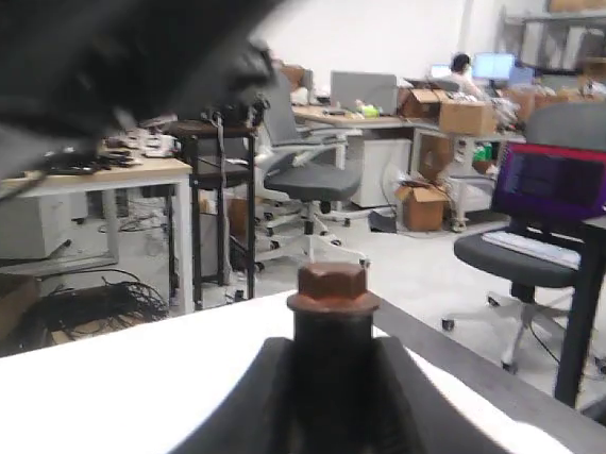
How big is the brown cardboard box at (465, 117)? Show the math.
Actual span ≈ 35.5 cm
Edge pixels: (440, 116), (496, 119)
Span in pixels = sqrt((496 - 440)^2 + (119 - 116)^2) = 56 px
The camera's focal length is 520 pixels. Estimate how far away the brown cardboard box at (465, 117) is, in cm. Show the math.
Distance = focal length * actual span / span in pixels = 520 * 35.5 / 56 = 329.6 cm
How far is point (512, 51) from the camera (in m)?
5.653
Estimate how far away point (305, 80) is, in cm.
466.9
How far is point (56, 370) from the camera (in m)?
0.637
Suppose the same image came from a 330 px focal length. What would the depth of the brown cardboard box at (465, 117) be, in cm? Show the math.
Distance = focal length * actual span / span in pixels = 330 * 35.5 / 56 = 209.2 cm
